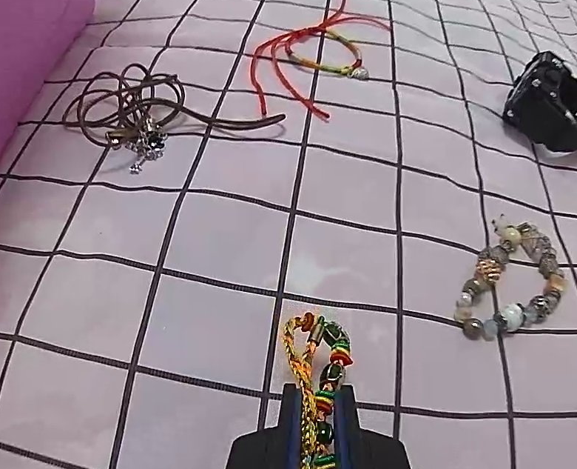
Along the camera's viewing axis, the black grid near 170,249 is 18 cm out.
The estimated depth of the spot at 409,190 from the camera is 21 cm.
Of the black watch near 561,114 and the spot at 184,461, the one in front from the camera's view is the spot at 184,461.
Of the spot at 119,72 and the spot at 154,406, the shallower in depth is the spot at 154,406.
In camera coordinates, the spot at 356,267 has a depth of 18 cm.
